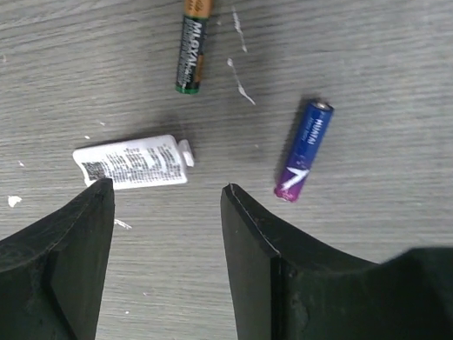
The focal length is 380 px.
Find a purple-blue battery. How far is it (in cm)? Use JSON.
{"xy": [319, 111], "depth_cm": 13.8}
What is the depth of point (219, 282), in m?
0.201
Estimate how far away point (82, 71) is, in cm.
16.4
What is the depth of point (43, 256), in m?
0.075
